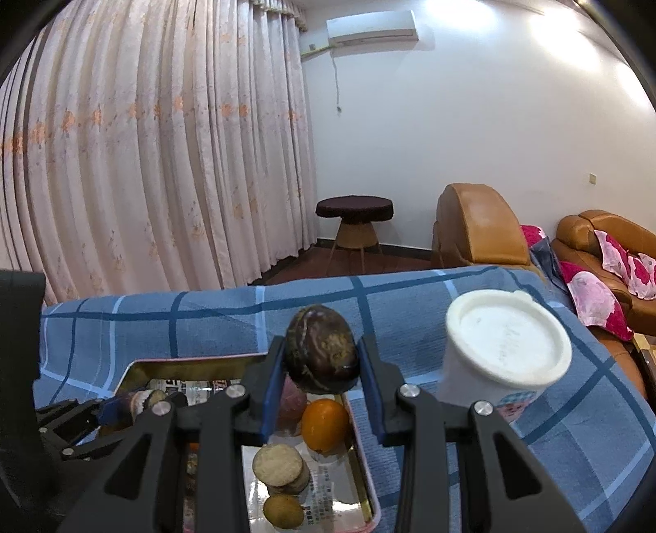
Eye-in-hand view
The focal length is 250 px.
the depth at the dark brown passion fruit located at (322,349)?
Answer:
10.2 centimeters
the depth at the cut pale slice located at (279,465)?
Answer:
12.3 centimeters
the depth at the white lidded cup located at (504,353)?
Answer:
11.5 centimeters
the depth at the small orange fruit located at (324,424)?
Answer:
15.2 centimeters
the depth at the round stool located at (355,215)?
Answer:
183.4 centimeters
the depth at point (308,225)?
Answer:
240.4 centimeters
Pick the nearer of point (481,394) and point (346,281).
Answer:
Point (481,394)
